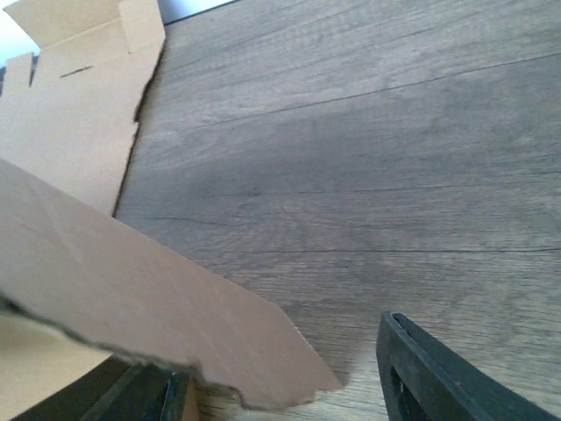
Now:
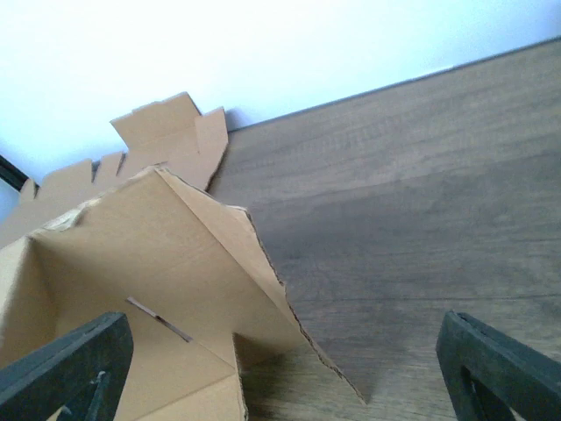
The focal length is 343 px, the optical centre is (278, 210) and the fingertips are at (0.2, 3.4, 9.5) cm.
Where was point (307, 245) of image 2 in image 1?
[268, 177]
